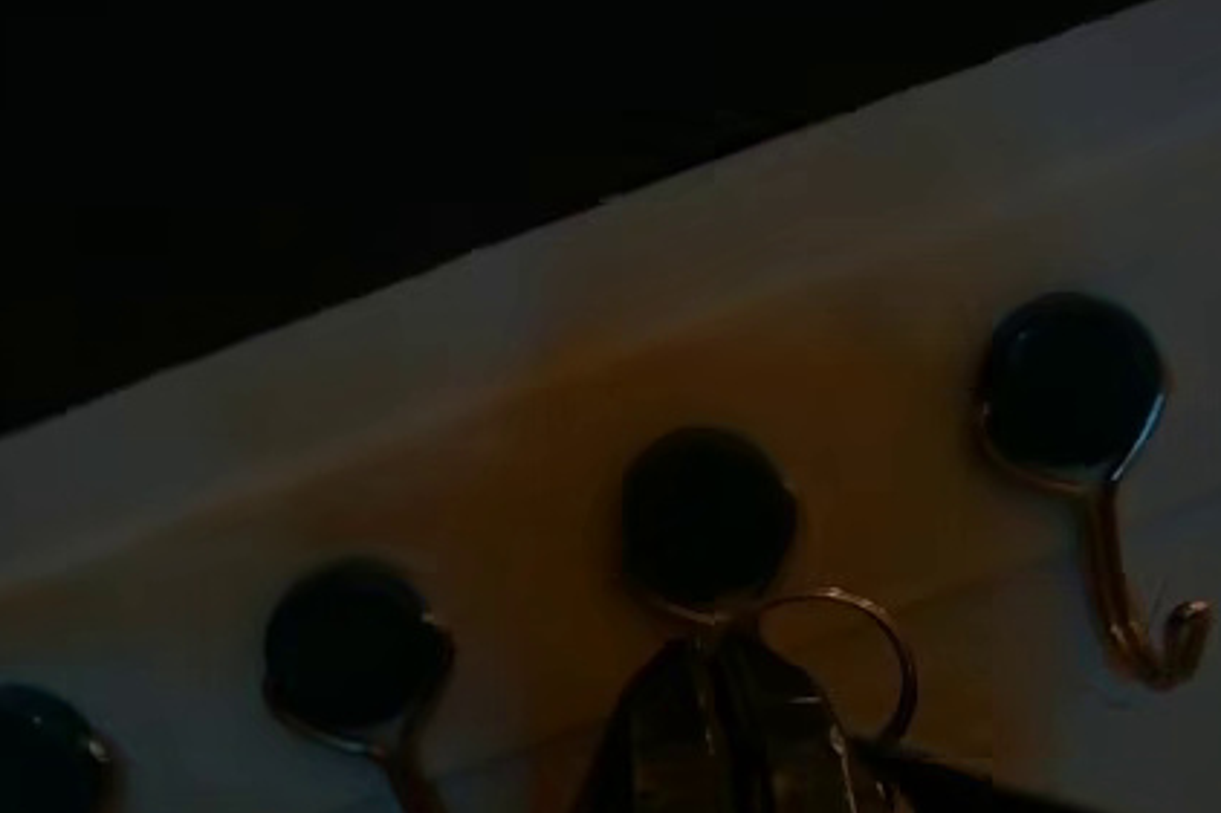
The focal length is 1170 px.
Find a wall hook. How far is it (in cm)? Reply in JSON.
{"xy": [1074, 383], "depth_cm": 11.9}
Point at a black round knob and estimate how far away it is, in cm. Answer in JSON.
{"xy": [15, 765], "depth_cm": 12.8}
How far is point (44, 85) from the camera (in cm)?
12.6
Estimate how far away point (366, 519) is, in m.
0.126
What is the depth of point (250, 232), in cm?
12.7
